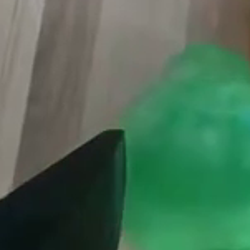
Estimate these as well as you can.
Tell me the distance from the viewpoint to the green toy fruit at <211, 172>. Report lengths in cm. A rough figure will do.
12 cm.
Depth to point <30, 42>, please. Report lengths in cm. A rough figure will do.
Maybe 16 cm.
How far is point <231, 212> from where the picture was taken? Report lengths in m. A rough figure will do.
0.12 m or so.
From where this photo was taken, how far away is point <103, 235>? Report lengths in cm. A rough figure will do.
The depth is 9 cm.
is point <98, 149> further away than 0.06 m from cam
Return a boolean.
true
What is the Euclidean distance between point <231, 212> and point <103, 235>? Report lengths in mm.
About 37 mm.
